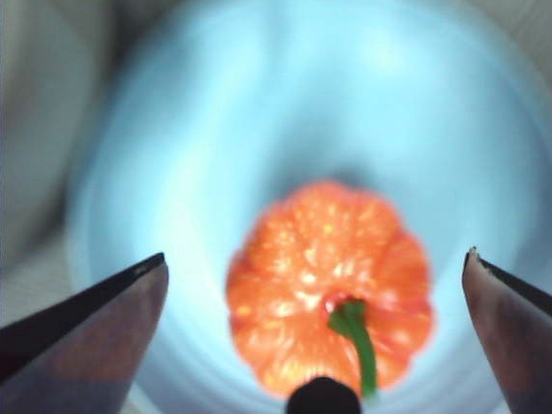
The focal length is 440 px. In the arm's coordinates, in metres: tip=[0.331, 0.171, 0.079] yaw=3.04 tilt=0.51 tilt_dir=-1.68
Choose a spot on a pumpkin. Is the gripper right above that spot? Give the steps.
Pumpkin: at (331, 287)
Where the gripper would land: (315, 262)
Offset right in the picture ≈ 0.006 m
Offset up in the picture ≈ -0.007 m
Picture right, in the arm's axes = (cos(yaw), sin(yaw)) = (cos(3.04), sin(3.04)) = (-0.995, 0.101)
Picture up, in the arm's axes = (-sin(yaw), cos(yaw)) = (-0.101, -0.995)
Move = offset right · picture right + offset up · picture up = 0.006 · (-0.995, 0.101) + (-0.007) · (-0.101, -0.995) = (-0.005, 0.008) m
Target = tip + move = (0.331, 0.171) + (-0.005, 0.008) = (0.326, 0.179) m
Distance to move = √((-0.005)² + 0.008²) = 0.009 m
Lined up (within 0.02 m)? 0.009 < 0.02, so yes
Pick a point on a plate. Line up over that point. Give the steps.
Plate: at (319, 95)
Where the gripper would land: (315, 262)
Offset right in the picture ≈ 0.001 m
Offset up in the picture ≈ 0.075 m
Picture right, in the arm's axes = (cos(yaw), sin(yaw)) = (cos(3.04), sin(3.04)) = (-0.995, 0.101)
Picture up, in the arm's axes = (-sin(yaw), cos(yaw)) = (-0.101, -0.995)
Move = offset right · picture right + offset up · picture up = 0.001 · (-0.995, 0.101) + 0.075 · (-0.101, -0.995) = (-0.009, -0.075) m
Target = tip + move = (0.331, 0.171) + (-0.009, -0.075) = (0.322, 0.096) m
Distance to move = √((-0.009)² + (-0.075)²) = 0.076 m
Lined up already (within 0.02 m)? 0.076 ≥ 0.02, so no
